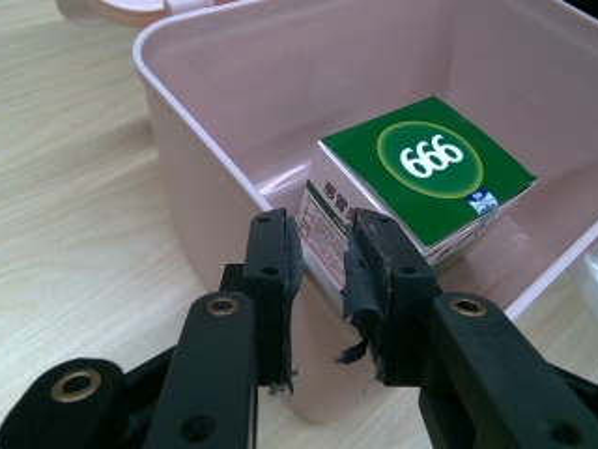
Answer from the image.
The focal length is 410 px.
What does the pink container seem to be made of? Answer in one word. Plastic
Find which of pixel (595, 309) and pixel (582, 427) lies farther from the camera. Pixel (595, 309)
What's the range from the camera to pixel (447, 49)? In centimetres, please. Approx. 27.3 cm
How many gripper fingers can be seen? There are two gripper fingers.
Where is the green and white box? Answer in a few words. In the pink bin
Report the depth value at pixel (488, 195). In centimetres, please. Approx. 19.5 cm
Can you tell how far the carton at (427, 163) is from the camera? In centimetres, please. Approx. 20.1 cm
